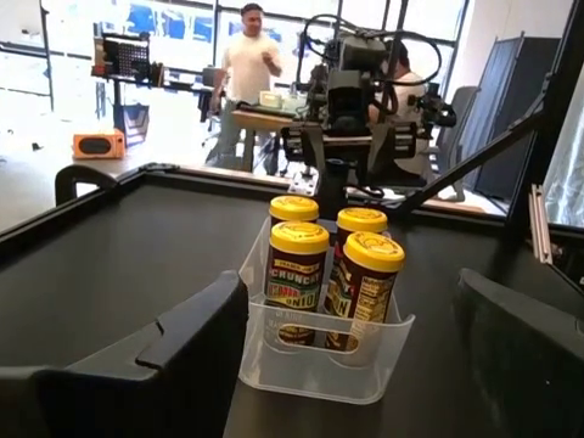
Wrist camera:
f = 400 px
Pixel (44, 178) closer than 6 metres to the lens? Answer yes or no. Yes.
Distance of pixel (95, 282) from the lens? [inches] 16.5
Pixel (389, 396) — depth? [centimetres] 32.1
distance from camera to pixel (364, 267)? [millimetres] 311
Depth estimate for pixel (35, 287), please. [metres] 0.397
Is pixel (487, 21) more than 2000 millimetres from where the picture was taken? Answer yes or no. Yes.
